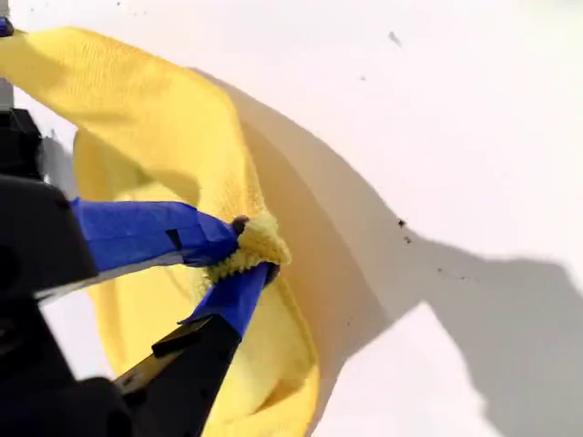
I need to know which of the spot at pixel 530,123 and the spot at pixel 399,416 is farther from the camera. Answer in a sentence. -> Of the spot at pixel 530,123 and the spot at pixel 399,416, the one sitting further away is the spot at pixel 399,416.
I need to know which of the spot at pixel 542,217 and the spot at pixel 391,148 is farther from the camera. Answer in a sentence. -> Of the spot at pixel 542,217 and the spot at pixel 391,148, the one sitting further away is the spot at pixel 391,148.
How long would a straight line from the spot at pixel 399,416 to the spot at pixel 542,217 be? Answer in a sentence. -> The 3D distance between the spot at pixel 399,416 and the spot at pixel 542,217 comes to 0.111 m.
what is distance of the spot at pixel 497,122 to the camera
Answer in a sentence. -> Measured from the camera, the spot at pixel 497,122 is 0.150 m away.
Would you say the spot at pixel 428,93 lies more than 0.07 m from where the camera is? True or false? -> true
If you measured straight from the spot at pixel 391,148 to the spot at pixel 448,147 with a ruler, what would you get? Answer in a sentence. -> A straight line from the spot at pixel 391,148 to the spot at pixel 448,147 would be 0.024 m long.
